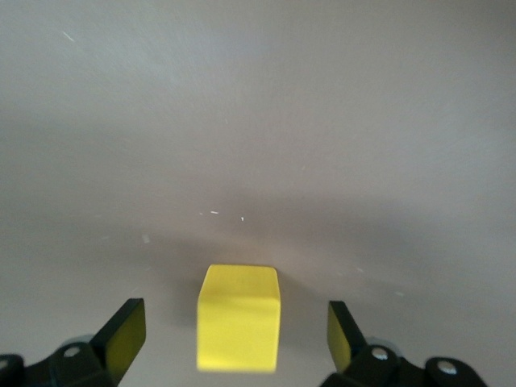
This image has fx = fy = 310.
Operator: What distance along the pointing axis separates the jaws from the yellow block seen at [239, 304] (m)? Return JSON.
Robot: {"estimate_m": 0.016}
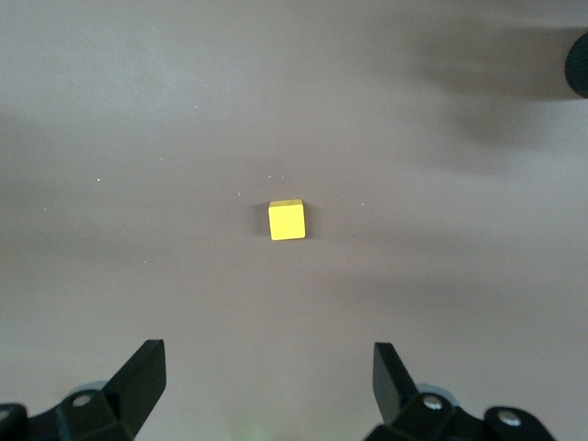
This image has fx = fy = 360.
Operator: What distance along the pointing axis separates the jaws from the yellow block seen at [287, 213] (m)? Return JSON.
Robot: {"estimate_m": 0.348}
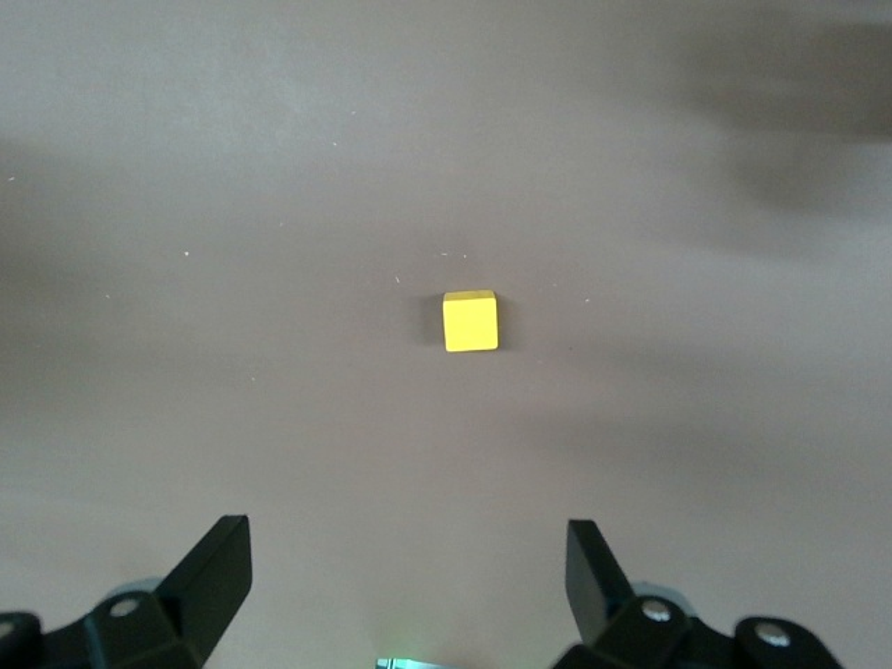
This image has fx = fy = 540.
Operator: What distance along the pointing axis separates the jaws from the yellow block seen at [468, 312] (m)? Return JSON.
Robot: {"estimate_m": 0.344}
